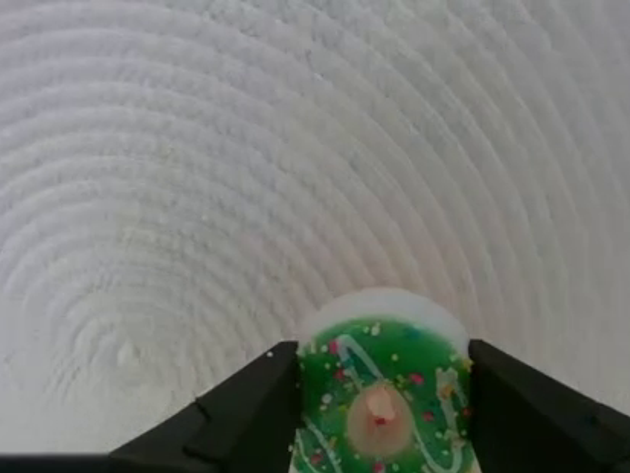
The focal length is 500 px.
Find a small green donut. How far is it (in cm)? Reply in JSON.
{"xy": [385, 456], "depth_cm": 9.5}
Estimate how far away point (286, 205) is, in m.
0.120
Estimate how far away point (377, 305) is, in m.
0.099
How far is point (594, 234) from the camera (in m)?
0.114
